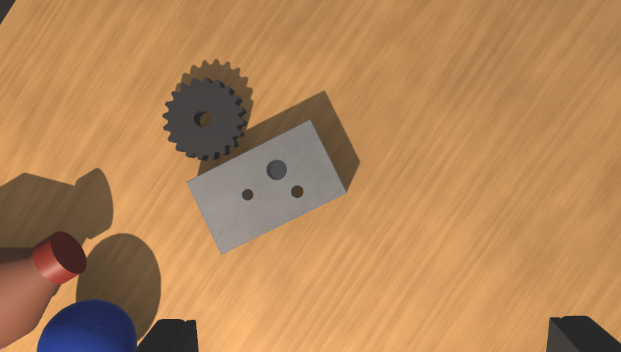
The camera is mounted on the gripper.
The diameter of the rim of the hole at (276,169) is 0.013 meters.
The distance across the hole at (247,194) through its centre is 0.007 meters.
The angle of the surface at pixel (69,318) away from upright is 38 deg.
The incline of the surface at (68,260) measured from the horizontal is 90 deg.
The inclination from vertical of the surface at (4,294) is 58 deg.
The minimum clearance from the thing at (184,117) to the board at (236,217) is 0.006 meters.
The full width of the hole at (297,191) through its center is 0.008 meters.
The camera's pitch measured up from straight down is 4 deg.
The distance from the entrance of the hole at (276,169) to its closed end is 0.016 meters.
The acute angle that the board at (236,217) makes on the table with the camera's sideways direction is 26 deg.
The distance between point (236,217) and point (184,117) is 0.074 meters.
